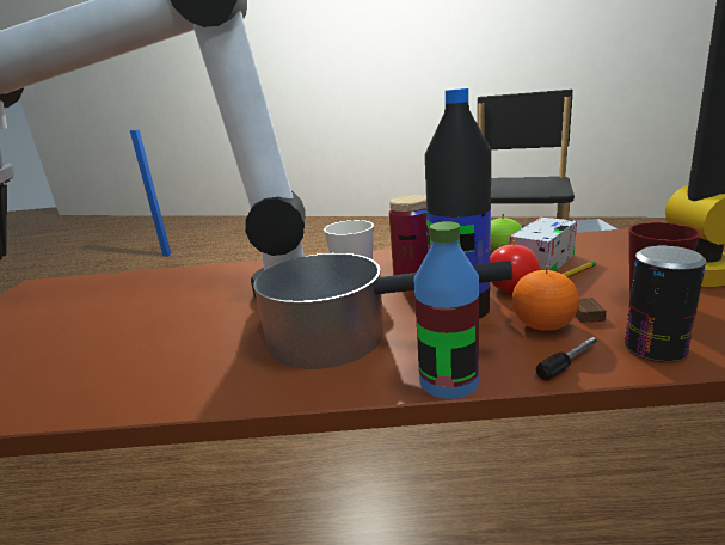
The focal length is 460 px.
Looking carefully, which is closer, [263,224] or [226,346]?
[226,346]

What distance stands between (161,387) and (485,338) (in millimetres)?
418

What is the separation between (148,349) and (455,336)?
45.2cm

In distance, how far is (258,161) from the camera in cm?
70.8

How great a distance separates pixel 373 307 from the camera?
1.948 ft

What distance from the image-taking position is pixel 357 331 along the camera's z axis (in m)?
0.58

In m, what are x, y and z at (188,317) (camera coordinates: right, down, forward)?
(-0.286, 0.073, 0.760)

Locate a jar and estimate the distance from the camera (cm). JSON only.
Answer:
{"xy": [407, 233], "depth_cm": 77.2}

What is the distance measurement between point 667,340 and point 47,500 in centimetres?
147.1

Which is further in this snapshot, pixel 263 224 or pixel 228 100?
pixel 263 224

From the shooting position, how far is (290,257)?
2.534 ft

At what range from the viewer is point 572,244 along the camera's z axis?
83.8 centimetres

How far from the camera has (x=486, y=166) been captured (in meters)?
0.59

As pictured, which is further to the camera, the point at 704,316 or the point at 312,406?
the point at 704,316

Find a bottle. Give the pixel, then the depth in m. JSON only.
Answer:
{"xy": [447, 317], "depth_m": 0.467}

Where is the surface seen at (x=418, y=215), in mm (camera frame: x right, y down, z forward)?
(93, -94, 762)

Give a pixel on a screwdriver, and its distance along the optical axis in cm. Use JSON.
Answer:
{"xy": [560, 361], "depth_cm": 52.0}

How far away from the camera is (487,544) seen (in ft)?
3.27

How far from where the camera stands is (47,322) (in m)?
0.79

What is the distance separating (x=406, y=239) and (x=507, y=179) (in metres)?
1.64
